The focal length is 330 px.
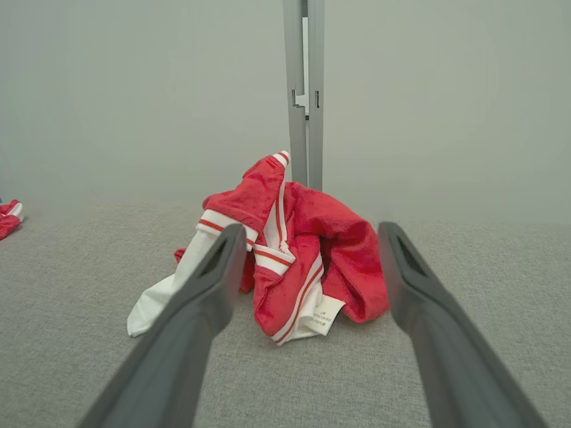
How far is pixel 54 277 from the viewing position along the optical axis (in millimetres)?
365

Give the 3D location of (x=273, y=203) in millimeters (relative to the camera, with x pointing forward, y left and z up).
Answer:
(300, 10, 10)

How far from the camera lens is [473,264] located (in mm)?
353

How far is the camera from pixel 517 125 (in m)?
0.644

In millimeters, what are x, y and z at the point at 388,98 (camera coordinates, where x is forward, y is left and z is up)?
(683, -215, 241)

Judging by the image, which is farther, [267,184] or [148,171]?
[148,171]

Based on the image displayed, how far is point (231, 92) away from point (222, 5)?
0.578 feet

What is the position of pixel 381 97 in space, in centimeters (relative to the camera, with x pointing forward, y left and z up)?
(68.5, -20.0, 24.3)

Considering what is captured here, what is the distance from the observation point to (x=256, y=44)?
2.323 ft

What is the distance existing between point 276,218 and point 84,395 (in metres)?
0.195

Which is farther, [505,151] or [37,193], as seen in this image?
[37,193]

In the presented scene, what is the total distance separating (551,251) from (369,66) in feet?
1.547

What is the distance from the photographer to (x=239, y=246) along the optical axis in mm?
104

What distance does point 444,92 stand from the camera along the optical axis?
2.136ft

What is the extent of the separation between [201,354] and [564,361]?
0.292 m

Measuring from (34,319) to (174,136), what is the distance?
0.617m

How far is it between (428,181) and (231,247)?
72.7 cm

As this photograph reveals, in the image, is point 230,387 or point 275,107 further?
point 275,107

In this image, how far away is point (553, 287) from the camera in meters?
0.315

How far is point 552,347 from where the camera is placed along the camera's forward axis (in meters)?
0.251

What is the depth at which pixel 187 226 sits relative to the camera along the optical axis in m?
0.454

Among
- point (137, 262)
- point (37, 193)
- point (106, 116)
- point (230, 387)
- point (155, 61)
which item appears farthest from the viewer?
point (37, 193)

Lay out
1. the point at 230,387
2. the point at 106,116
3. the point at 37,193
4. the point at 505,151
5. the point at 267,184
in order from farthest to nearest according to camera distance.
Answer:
the point at 37,193 > the point at 106,116 > the point at 505,151 > the point at 267,184 > the point at 230,387
